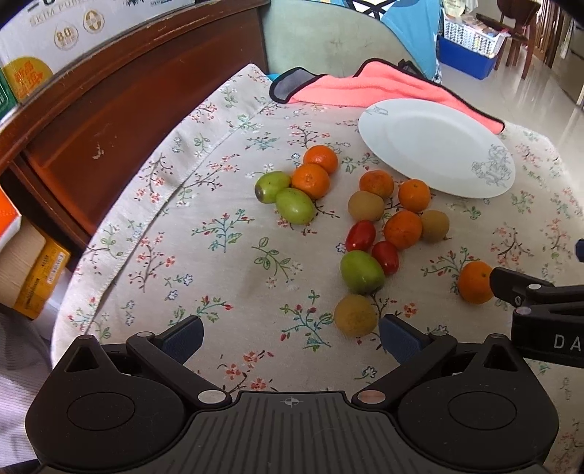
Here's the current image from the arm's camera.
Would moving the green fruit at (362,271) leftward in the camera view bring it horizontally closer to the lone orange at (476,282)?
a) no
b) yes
a
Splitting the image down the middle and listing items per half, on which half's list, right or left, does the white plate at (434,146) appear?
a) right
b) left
a
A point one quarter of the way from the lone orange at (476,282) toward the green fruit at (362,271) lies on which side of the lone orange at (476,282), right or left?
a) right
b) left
b
